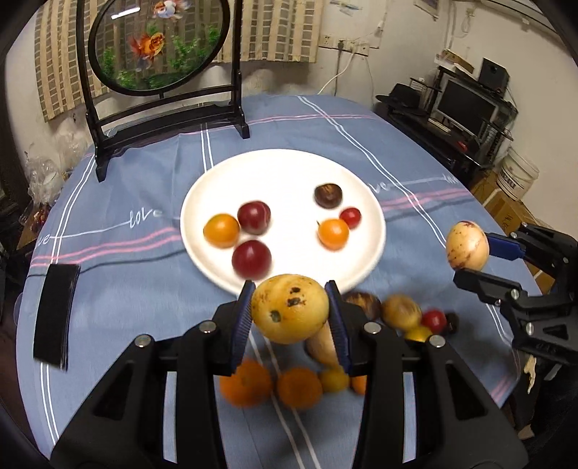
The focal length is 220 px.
Prompt: Distance of the spot at column 226, row 310 relative to the spot at column 403, row 250 (metres)? Return JSON.
Response: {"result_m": 0.262}

Prompt: Less than 0.39 meters from the camera: is that where the spot at column 343, row 274 is? Return JSON.
Response: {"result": true}

Prompt: Any idea how far the spot at column 343, row 274 is from the spot at column 419, row 115 (metres)? Return JSON.
Response: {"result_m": 1.242}

Prompt: Estimate depth: the spot at column 226, row 310. (Unit: metres) Return JSON.
Response: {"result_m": 0.091}

Prompt: Checking: how far is the spot at column 253, row 76 from my camera right now (metres)? Return JSON.
Response: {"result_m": 0.932}

Prompt: distance from camera to the spot at column 403, row 250 (metres)? Return JSON.
Response: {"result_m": 0.276}

Prompt: Please identify which of the spot at column 419, row 115 and the spot at column 219, row 410 is nearest the camera. Return JSON.
Response: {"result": "spot at column 219, row 410"}

